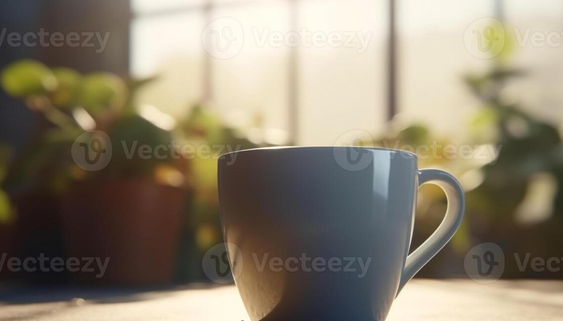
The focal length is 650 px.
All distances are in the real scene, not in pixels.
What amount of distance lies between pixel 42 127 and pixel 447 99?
5.14 ft

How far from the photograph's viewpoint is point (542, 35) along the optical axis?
2.31 meters

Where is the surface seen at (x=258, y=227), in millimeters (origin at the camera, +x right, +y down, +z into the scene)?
(-14, 41, 398)

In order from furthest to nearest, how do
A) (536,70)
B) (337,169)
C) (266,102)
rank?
(266,102) → (536,70) → (337,169)

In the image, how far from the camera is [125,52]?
295 cm

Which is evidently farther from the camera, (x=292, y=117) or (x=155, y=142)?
(x=292, y=117)

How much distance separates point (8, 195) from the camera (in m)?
1.15

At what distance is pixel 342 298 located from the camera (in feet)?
1.29

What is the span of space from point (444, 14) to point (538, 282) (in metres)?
1.68

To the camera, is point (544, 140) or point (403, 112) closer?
point (544, 140)

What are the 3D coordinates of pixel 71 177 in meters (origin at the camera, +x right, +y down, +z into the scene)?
(-0.31, 0.02, 0.97)

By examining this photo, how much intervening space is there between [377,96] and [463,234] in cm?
132

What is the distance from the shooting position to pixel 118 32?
294 cm

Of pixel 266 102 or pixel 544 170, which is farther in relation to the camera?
pixel 266 102

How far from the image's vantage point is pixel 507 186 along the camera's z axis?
4.42 feet

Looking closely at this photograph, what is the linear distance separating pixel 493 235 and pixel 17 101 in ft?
5.35

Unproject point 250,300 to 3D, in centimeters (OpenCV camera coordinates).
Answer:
(-2, 9, 42)

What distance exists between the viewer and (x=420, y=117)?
242 cm

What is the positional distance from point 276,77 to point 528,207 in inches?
49.2

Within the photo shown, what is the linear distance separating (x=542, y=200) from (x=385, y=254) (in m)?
1.69

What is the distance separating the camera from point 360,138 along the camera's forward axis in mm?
1394

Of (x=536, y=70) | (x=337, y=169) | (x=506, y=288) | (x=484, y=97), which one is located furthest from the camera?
(x=536, y=70)

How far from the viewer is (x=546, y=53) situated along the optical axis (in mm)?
2290
